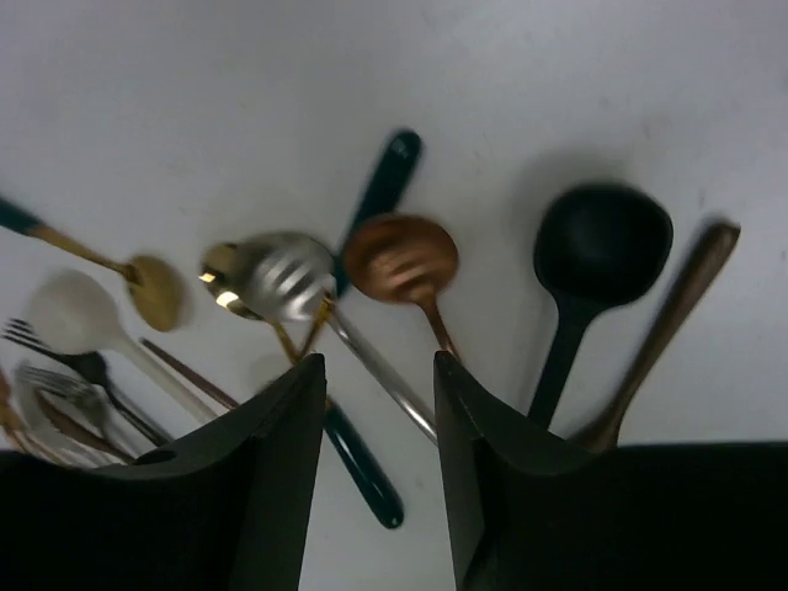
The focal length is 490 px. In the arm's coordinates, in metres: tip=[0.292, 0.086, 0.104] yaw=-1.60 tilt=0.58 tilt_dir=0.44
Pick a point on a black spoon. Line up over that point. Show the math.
Black spoon: at (602, 246)
Where the gripper would land: (428, 291)
Offset right in the picture ≈ 0.066 m
Offset up in the picture ≈ 0.027 m
Picture right, in the arm's axes = (cos(yaw), sin(yaw)) = (cos(-1.60), sin(-1.60)) = (-0.029, -1.000)
Picture up, in the arm's axes = (-sin(yaw), cos(yaw)) = (1.000, -0.029)
Move = offset right × picture right + offset up × picture up = 0.066 × (-0.029, -1.000) + 0.027 × (1.000, -0.029) = (0.025, -0.067) m
Target = tip + move = (0.292, 0.086) + (0.025, -0.067) = (0.317, 0.019) m
Length of the move = √(0.025² + (-0.067)²) = 0.072 m
Lined up already (within 0.02 m)? 0.072 ≥ 0.02, so no
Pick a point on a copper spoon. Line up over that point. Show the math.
Copper spoon: at (400, 257)
Where the gripper would land: (428, 291)
Offset right in the picture ≈ -0.010 m
Offset up in the picture ≈ 0.016 m
Picture right, in the arm's axes = (cos(yaw), sin(yaw)) = (cos(-1.60), sin(-1.60)) = (-0.029, -1.000)
Picture up, in the arm's axes = (-sin(yaw), cos(yaw)) = (1.000, -0.029)
Move = offset right × picture right + offset up × picture up = -0.010 × (-0.029, -1.000) + 0.016 × (1.000, -0.029) = (0.016, 0.010) m
Target = tip + move = (0.292, 0.086) + (0.016, 0.010) = (0.308, 0.096) m
Length of the move = √(0.016² + 0.010²) = 0.019 m
Lined up already (within 0.02 m)? 0.019 < 0.02, so yes
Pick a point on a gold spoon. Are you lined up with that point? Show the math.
Gold spoon: at (154, 289)
Where the gripper would land: (428, 291)
Offset right in the picture ≈ -0.144 m
Offset up in the picture ≈ -0.012 m
Picture right, in the arm's axes = (cos(yaw), sin(yaw)) = (cos(-1.60), sin(-1.60)) = (-0.029, -1.000)
Picture up, in the arm's axes = (-sin(yaw), cos(yaw)) = (1.000, -0.029)
Move = offset right × picture right + offset up × picture up = -0.144 × (-0.029, -1.000) + (-0.012) × (1.000, -0.029) = (-0.008, 0.144) m
Target = tip + move = (0.292, 0.086) + (-0.008, 0.144) = (0.284, 0.230) m
Length of the move = √((-0.008)² + 0.144²) = 0.144 m
Lined up (within 0.02 m)? 0.144 ≥ 0.02, so no
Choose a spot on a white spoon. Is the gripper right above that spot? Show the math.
White spoon: at (74, 314)
Where the gripper would land: (428, 291)
Offset right in the picture ≈ -0.200 m
Offset up in the picture ≈ -0.031 m
Picture right, in the arm's axes = (cos(yaw), sin(yaw)) = (cos(-1.60), sin(-1.60)) = (-0.029, -1.000)
Picture up, in the arm's axes = (-sin(yaw), cos(yaw)) = (1.000, -0.029)
Move = offset right × picture right + offset up × picture up = -0.200 × (-0.029, -1.000) + (-0.031) × (1.000, -0.029) = (-0.025, 0.201) m
Target = tip + move = (0.292, 0.086) + (-0.025, 0.201) = (0.267, 0.287) m
Length of the move = √((-0.025)² + 0.201²) = 0.203 m
Lined up (within 0.02 m)? 0.203 ≥ 0.02, so no
